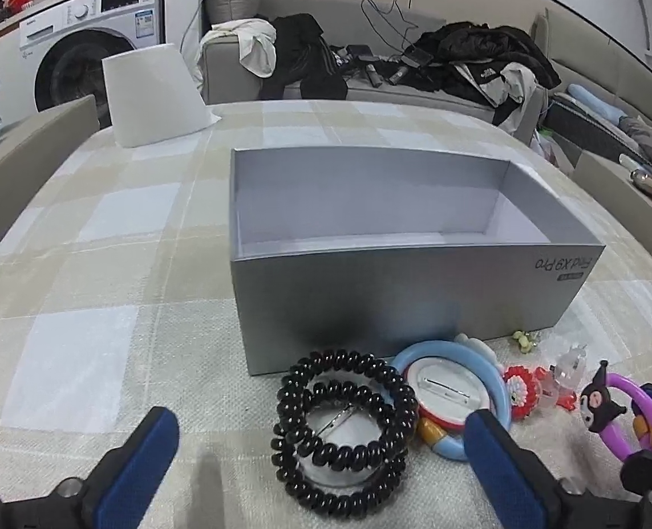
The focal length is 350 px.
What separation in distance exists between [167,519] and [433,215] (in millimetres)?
229

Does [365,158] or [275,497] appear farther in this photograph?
[365,158]

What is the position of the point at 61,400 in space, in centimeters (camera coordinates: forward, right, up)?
(12.1, -12.5, -5.8)

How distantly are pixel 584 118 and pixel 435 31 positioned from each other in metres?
0.94

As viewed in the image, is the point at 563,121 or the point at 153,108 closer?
the point at 153,108

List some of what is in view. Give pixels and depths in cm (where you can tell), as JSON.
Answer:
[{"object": "open grey cardboard box", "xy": [405, 293], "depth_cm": 13.1}, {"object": "black coiled hair ties", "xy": [345, 435]}, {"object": "blue-rimmed round badge", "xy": [453, 401], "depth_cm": 13.2}]

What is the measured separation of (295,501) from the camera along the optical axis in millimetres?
104

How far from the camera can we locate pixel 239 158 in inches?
7.03

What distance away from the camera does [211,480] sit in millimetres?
107

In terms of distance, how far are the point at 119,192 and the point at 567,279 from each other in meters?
0.34

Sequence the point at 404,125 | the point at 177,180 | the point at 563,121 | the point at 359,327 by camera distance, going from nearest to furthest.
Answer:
1. the point at 359,327
2. the point at 177,180
3. the point at 404,125
4. the point at 563,121

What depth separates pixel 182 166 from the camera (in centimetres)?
31.3

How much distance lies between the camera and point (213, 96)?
3.380ft

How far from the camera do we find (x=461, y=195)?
226 mm

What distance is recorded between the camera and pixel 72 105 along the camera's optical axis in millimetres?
428

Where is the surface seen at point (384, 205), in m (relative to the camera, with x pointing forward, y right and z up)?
(0.220, 0.037, 0.038)

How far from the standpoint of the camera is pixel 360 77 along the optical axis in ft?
3.93

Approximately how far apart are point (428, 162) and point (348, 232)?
69 mm
